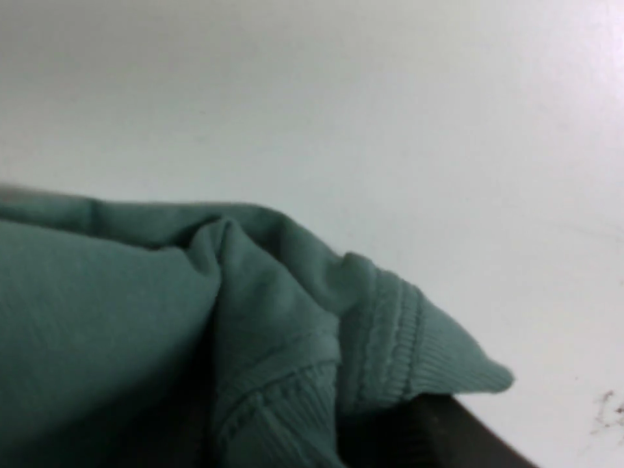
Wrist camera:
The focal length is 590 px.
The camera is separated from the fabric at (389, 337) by 3.6 in.
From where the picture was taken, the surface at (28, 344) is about 3.4 in away.
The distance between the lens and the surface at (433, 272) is 4.6 in.
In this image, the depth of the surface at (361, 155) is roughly 4.3 in.
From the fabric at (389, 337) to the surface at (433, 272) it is 1.2 in.
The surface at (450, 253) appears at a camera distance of 4.6 in.
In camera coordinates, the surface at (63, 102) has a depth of 3.9 in.
